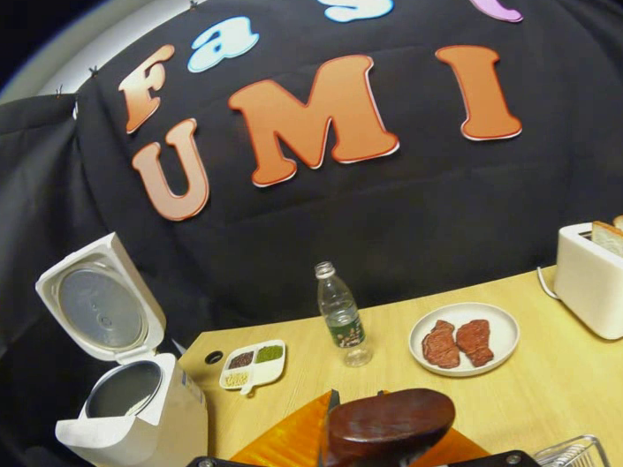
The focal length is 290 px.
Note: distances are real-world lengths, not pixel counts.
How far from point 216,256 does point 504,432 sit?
85.6 cm

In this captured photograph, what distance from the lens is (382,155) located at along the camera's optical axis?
1.972ft

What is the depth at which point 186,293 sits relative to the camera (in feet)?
3.147

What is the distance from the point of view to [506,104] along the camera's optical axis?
1.545 ft

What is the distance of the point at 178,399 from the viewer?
338mm

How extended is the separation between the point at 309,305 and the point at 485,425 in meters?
0.622

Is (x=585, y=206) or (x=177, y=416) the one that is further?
(x=585, y=206)

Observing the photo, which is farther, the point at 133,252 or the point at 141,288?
the point at 133,252

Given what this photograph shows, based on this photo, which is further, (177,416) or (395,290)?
(395,290)

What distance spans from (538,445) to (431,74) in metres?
0.780

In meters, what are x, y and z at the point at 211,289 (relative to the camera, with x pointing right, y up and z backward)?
(-0.348, -0.205, -0.911)

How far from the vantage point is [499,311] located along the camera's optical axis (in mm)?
417

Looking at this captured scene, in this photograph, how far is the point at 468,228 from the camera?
595 mm

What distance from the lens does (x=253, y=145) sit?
0.673m

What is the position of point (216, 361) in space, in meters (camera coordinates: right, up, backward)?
(-0.259, -0.359, -0.629)

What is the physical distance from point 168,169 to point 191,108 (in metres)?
0.218

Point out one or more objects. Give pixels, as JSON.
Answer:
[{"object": "orange mat", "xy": [286, 440]}, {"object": "water bottle", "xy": [341, 313]}, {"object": "wire chopstick holder", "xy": [573, 465]}, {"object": "dark wooden spoon", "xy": [391, 424]}, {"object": "wooden table", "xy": [609, 395]}, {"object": "open cooker", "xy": [136, 425]}]

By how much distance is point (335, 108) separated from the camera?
0.589 meters
